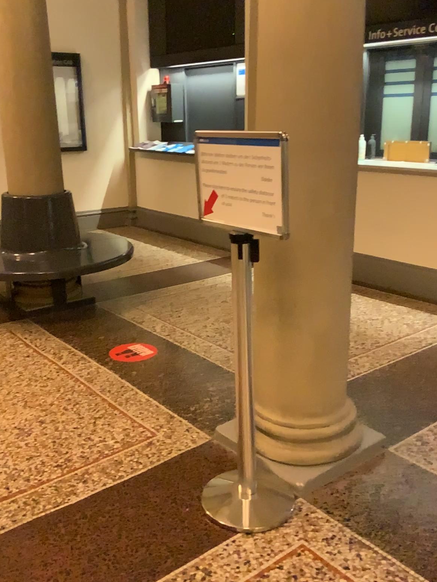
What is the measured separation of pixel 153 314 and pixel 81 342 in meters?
0.67

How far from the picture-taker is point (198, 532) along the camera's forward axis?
2098 mm

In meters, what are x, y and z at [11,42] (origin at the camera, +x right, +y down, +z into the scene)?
(-1.40, -1.68, 3.95)

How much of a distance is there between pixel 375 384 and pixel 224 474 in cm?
118

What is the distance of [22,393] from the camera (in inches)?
124

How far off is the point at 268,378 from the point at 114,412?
912 mm

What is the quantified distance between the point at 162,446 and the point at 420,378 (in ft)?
4.89

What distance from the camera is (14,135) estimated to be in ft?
13.5

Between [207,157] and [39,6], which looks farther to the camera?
[39,6]

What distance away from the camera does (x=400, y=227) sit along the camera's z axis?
15.7ft

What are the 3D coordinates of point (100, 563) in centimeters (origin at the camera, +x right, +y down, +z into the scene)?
(-38, 89, 196)

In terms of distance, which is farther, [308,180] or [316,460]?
[316,460]

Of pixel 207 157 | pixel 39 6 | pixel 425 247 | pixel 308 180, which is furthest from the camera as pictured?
pixel 425 247

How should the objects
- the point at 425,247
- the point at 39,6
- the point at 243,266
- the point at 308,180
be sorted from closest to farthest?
the point at 308,180 < the point at 243,266 < the point at 39,6 < the point at 425,247

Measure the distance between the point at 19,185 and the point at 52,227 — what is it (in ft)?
1.24

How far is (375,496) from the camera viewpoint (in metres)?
2.28

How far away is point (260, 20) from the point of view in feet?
6.68

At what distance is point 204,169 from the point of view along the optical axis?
6.58ft

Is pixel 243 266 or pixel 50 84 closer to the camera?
pixel 243 266

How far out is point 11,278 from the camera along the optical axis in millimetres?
3933

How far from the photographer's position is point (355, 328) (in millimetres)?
3989

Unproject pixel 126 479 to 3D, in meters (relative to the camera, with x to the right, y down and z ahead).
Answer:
(-0.37, 0.76, 2.41)

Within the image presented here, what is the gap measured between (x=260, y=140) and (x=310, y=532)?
4.40 feet
